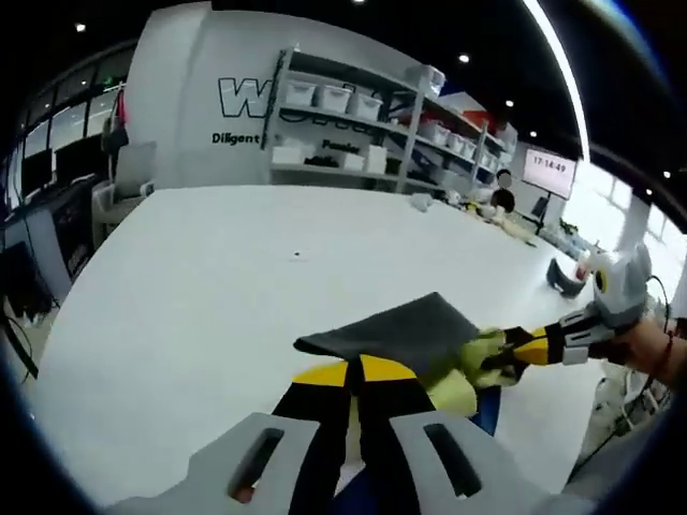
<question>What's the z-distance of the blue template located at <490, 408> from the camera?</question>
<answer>18.0 centimeters</answer>
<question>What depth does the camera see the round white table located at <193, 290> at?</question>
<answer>27.9 centimeters</answer>
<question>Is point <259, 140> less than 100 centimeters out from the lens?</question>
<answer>no</answer>
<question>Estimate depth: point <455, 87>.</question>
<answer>293.8 centimeters</answer>
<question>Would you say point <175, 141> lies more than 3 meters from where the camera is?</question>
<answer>no</answer>
